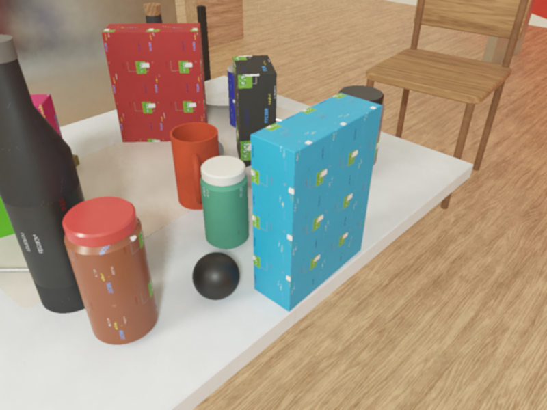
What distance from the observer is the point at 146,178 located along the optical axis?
2.614 feet

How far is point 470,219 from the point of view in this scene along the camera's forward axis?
176.5 cm

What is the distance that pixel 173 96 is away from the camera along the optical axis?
85.9 centimetres

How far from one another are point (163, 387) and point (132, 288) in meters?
0.103

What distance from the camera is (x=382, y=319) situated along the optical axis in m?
1.355

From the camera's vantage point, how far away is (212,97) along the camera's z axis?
3.579ft

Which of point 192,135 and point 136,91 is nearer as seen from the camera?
point 192,135

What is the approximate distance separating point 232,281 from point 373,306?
950 millimetres

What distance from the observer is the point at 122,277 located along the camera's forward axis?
45.4 cm

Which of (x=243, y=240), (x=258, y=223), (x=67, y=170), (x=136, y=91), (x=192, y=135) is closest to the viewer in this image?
(x=67, y=170)

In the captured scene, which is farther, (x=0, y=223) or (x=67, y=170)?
(x=0, y=223)

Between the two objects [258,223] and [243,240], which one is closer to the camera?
[258,223]

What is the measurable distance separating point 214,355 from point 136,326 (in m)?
0.088

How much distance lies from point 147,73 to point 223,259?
0.447 m

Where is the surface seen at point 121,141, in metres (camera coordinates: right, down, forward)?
(-0.295, -0.123, 0.908)

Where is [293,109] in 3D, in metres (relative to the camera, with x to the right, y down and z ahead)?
(0.045, -0.213, 1.046)

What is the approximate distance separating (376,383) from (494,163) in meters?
1.358

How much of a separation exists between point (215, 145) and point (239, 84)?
0.114 metres

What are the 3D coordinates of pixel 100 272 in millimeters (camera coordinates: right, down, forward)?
(-163, 64, 442)

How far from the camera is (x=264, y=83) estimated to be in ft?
2.396

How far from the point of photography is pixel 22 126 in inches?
17.06

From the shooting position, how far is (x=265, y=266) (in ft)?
1.773

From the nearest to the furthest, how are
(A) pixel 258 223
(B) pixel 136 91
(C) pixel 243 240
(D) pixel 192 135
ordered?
(A) pixel 258 223 → (C) pixel 243 240 → (D) pixel 192 135 → (B) pixel 136 91
